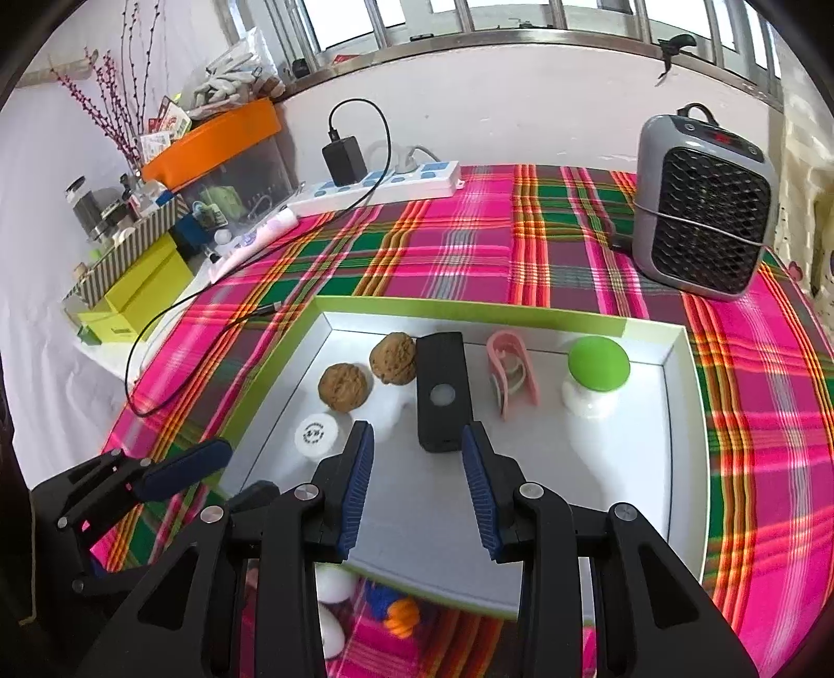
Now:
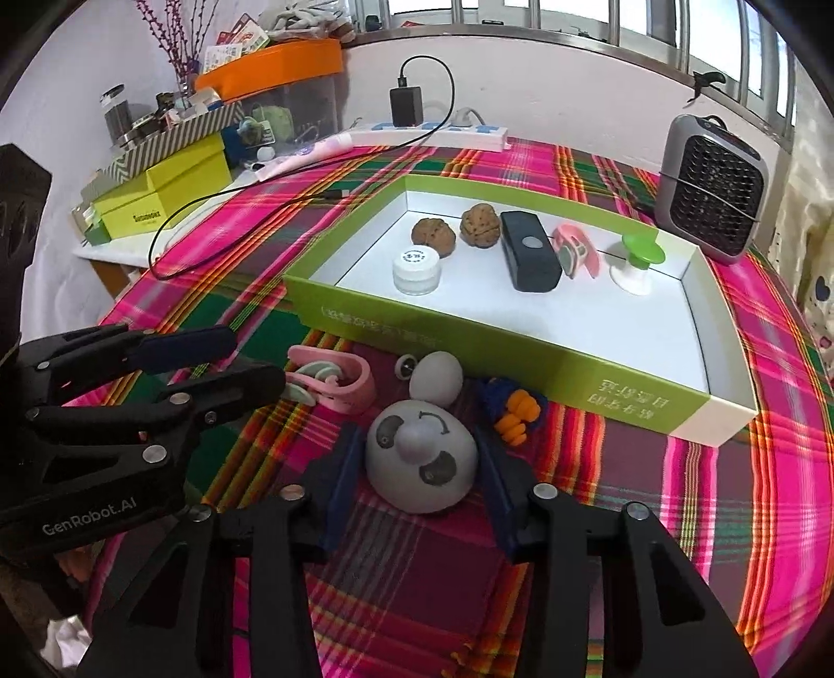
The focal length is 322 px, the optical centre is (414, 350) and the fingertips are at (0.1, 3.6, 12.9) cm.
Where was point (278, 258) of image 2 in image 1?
[219, 407]
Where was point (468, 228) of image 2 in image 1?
[377, 373]
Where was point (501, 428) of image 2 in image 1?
[387, 626]
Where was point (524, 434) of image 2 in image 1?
[408, 631]
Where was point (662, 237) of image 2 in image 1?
[630, 325]
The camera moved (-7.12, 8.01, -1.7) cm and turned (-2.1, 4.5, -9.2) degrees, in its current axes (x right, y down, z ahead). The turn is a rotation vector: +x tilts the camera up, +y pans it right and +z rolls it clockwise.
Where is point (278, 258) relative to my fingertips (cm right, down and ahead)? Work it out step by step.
Same point in image 1: (219, 407)
Lens distortion: too large to triangulate
Estimated depth ~ 22.4 cm
Right of the camera ~ -10.5 cm
Down from the camera ~ -7.0 cm
Offset = (right, down, depth) - fingertips = (-10.5, -7.0, 22.4) - (0.1, 3.6, 12.9) = (-10.6, -10.6, 9.5) cm
If I closed now, would that point be between the fingertips? no
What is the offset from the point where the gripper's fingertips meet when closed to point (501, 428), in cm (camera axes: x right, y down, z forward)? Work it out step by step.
Same point in image 1: (387, 626)
Lens distortion: too large to triangulate
Estimated depth ~ 11.8 cm
Right of the camera ~ 3.3 cm
Down from the camera ~ 3.0 cm
Offset = (right, down, depth) - fingertips = (3.3, 3.0, 11.8) - (0.1, 3.6, 12.9) = (3.2, -0.6, -1.1) cm
If I closed now, would that point be between the fingertips? maybe
